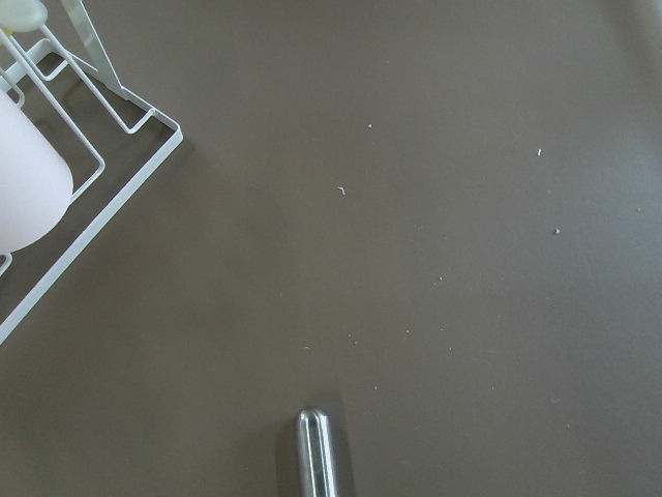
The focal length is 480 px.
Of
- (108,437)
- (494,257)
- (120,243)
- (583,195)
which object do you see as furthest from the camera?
(583,195)

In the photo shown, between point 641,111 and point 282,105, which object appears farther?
point 641,111

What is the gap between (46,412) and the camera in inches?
12.03

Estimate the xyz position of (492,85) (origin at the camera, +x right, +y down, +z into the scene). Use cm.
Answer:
(14.3, -14.7, 42.6)

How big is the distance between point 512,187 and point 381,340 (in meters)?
0.17

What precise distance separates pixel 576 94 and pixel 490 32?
9.6 centimetres

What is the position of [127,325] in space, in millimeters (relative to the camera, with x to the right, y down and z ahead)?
(-139, 51, 328)

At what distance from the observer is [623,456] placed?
34.4cm

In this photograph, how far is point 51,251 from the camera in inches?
13.15

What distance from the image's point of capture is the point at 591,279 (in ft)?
1.25

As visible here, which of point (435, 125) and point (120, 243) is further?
point (435, 125)

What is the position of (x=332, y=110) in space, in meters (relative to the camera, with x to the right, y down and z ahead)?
(0.001, -0.117, 0.398)

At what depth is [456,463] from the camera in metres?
0.33

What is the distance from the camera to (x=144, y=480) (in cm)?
30.2

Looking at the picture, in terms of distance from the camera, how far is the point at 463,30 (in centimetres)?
44.1

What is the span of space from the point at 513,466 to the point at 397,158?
0.24 meters

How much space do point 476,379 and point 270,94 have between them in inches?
10.77

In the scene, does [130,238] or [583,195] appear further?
[583,195]

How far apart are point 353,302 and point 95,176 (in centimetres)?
20.7

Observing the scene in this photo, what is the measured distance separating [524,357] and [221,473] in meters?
0.23

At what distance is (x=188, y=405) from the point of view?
31.8cm

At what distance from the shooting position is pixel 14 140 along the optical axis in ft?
0.72

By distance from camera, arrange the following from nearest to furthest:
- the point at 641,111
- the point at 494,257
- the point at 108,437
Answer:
the point at 108,437 → the point at 494,257 → the point at 641,111
